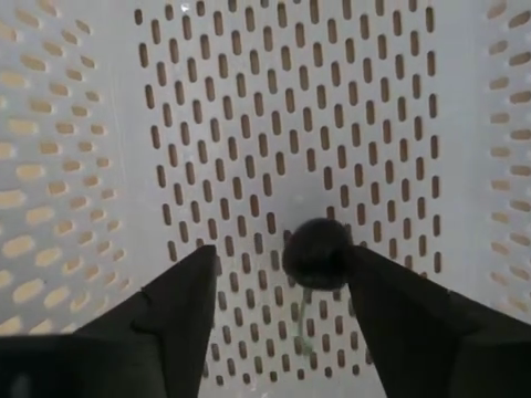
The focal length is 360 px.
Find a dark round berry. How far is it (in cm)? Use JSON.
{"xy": [316, 253], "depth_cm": 11.4}
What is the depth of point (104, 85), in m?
0.12
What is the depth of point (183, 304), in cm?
7.1
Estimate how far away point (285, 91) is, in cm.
12.0
